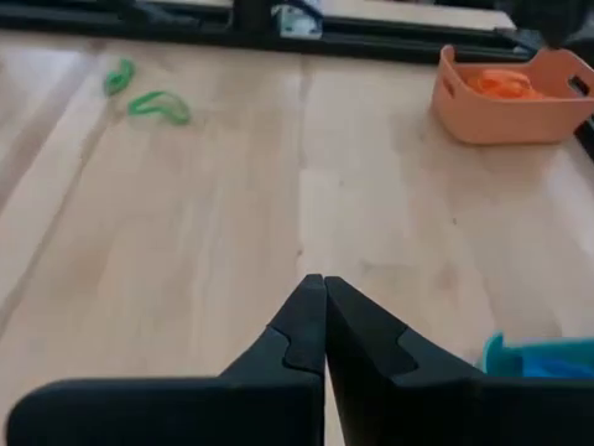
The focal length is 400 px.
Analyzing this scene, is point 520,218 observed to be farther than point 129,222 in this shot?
Yes

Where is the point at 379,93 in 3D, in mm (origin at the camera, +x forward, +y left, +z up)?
(456, -93, 146)

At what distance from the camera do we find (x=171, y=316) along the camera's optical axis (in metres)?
0.264

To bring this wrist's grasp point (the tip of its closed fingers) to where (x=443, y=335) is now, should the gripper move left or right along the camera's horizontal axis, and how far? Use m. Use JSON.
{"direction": "right", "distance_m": 0.091}

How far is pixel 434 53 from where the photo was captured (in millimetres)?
498

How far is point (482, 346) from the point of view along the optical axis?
270 millimetres

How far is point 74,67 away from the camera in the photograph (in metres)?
0.438

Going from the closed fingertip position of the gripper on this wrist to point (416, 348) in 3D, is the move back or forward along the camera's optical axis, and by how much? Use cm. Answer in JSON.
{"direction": "back", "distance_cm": 4.1}

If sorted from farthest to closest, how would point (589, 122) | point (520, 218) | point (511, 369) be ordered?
point (589, 122) → point (520, 218) → point (511, 369)

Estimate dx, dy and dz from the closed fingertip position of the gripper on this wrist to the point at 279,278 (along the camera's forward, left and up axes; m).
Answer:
(0.181, 0.021, -0.021)

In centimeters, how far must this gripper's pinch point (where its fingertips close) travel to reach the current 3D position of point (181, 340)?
17.5

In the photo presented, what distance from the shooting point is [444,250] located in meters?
0.320

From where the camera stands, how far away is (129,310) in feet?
0.864

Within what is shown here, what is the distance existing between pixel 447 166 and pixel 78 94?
0.378 meters

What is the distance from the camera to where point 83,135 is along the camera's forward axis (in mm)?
368

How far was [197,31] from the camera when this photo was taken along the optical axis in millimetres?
477

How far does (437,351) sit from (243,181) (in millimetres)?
296

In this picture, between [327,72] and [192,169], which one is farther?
[327,72]

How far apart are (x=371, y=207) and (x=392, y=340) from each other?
0.911ft

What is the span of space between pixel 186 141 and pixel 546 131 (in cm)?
35.2

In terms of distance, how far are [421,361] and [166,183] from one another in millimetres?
309

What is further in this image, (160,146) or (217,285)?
(160,146)

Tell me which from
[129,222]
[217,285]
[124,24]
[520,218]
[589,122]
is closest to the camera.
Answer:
[217,285]

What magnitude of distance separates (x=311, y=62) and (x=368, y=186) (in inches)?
8.35

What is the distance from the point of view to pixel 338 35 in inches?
19.54

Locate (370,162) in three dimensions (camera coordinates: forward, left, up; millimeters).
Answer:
(380, -69, 56)

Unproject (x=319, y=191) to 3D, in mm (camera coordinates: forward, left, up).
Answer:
(350, -20, 27)
